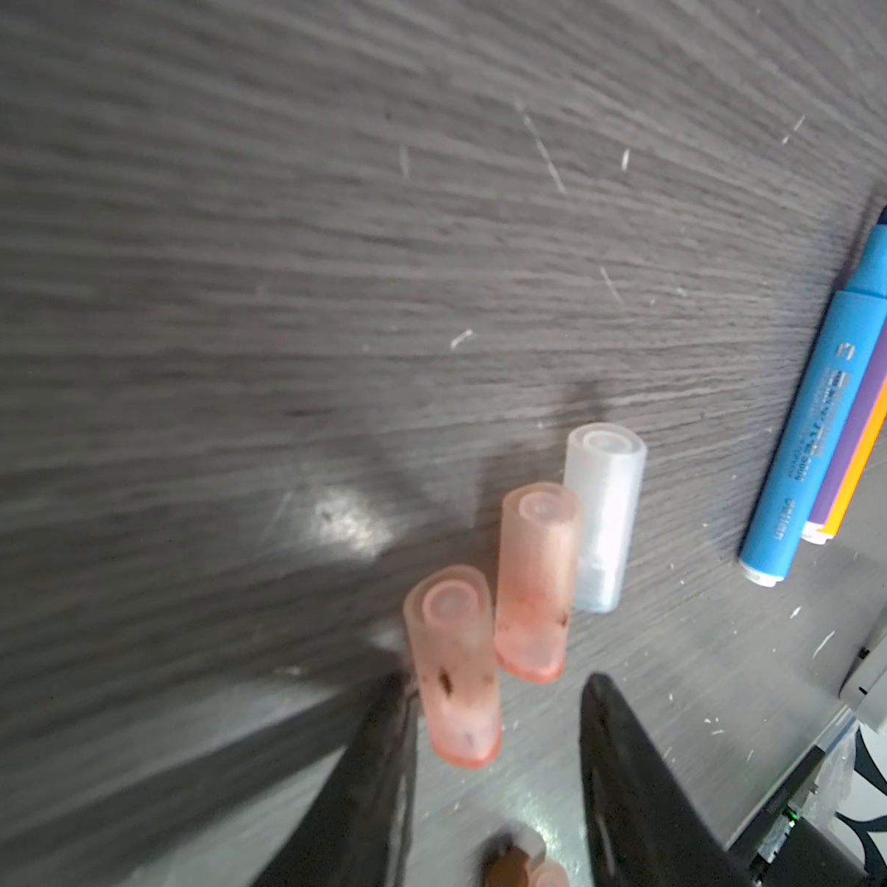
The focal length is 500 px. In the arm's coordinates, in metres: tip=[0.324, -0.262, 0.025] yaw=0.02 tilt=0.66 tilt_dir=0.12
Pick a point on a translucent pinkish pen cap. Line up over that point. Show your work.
Translucent pinkish pen cap: pixel (450, 602)
Where the gripper would land: (491, 709)
Gap right in the image ≈ -0.005 m
Gap up in the image ≈ 0.023 m
Image right, in the arm's axes = (cos(yaw), sin(yaw)) = (cos(0.02), sin(0.02)) = (1.000, 0.020)
Image up, in the arm's axes = (-sin(yaw), cos(yaw)) = (-0.020, 1.000)
Move = gap right · image right + gap up · image up = -0.005 · (1.000, 0.020) + 0.023 · (-0.020, 1.000) = (-0.005, 0.023) m
Goal = tip + move = (0.324, -0.262) + (-0.005, 0.023) = (0.319, -0.239) m
Length of the move = √((-0.005)² + 0.023²) = 0.024 m
Lined up to begin with (within 0.02 m)? 0.024 ≥ 0.02, so no
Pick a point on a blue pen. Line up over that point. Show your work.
Blue pen: pixel (849, 334)
Where the gripper would land: (491, 709)
Gap right in the image ≈ 0.140 m
Gap up in the image ≈ 0.047 m
Image right, in the arm's axes = (cos(yaw), sin(yaw)) = (cos(0.02), sin(0.02)) = (1.000, 0.020)
Image up, in the arm's axes = (-sin(yaw), cos(yaw)) = (-0.020, 1.000)
Move = gap right · image right + gap up · image up = 0.140 · (1.000, 0.020) + 0.047 · (-0.020, 1.000) = (0.139, 0.050) m
Goal = tip + move = (0.324, -0.262) + (0.139, 0.050) = (0.463, -0.212) m
Length of the move = √(0.139² + 0.050²) = 0.148 m
Lined up to begin with (within 0.02 m)? 0.148 ≥ 0.02, so no
